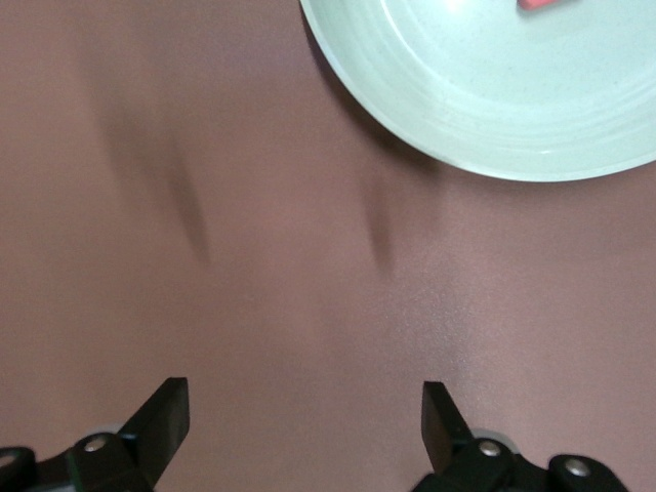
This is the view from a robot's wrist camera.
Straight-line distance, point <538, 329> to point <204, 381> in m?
Estimated: 0.191 m.
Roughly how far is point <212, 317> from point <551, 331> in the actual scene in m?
Best guess: 0.182 m.
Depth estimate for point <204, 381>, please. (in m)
Somewhere near 0.238 m.
